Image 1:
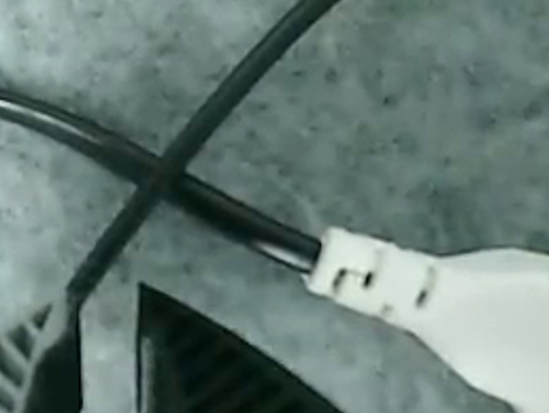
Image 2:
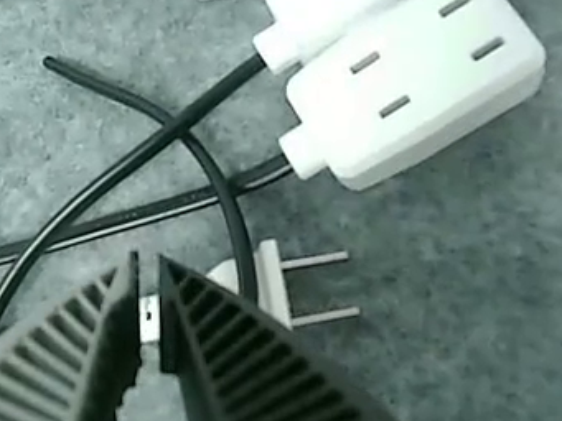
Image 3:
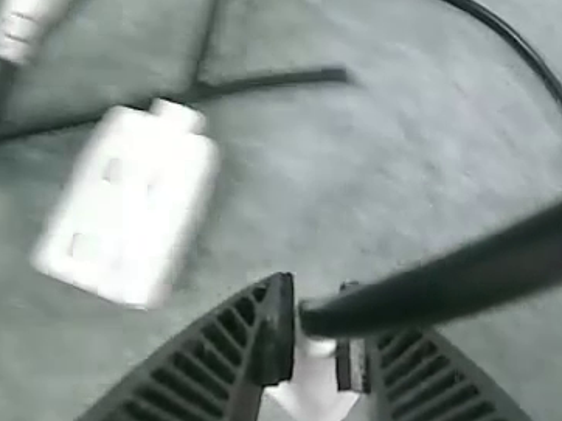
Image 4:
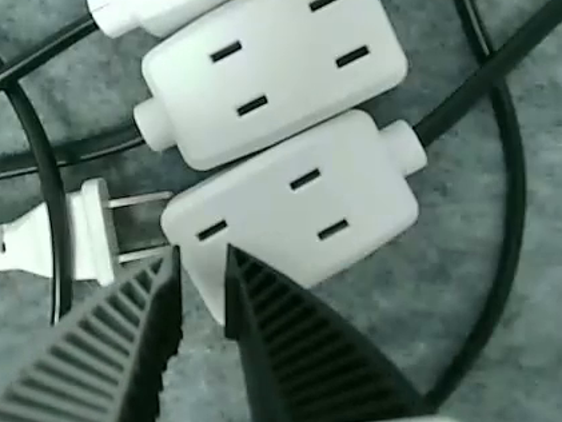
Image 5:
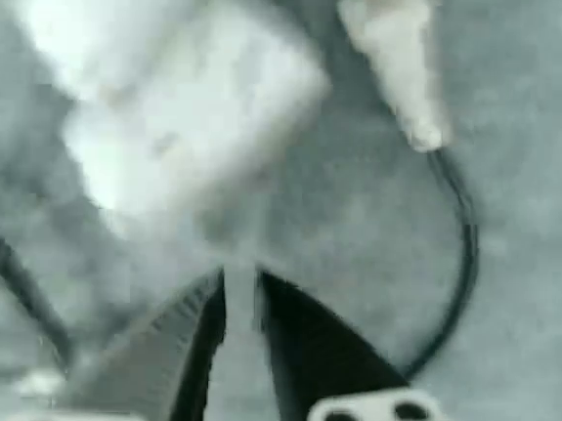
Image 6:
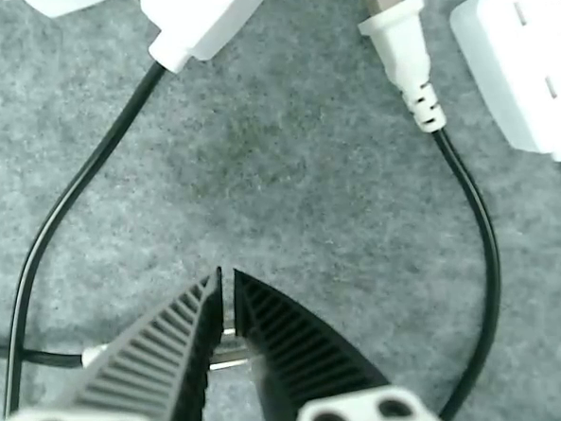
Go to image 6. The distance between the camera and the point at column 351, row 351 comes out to 88 mm.
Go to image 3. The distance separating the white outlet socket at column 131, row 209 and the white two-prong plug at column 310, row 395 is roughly 93 mm.
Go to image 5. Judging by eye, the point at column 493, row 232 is 111 mm from the camera.
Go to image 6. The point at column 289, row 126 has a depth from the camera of 120 mm.
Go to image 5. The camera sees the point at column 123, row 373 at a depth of 83 mm.
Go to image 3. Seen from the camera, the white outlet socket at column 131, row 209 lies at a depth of 204 mm.
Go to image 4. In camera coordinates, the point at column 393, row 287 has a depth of 129 mm.
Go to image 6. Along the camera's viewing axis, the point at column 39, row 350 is 133 mm out.
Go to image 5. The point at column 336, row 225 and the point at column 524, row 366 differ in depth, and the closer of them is the point at column 336, row 225.
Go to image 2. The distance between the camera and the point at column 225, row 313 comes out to 109 mm.
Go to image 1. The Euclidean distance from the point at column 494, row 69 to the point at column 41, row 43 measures 53 mm.
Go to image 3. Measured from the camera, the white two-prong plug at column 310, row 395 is 132 mm away.
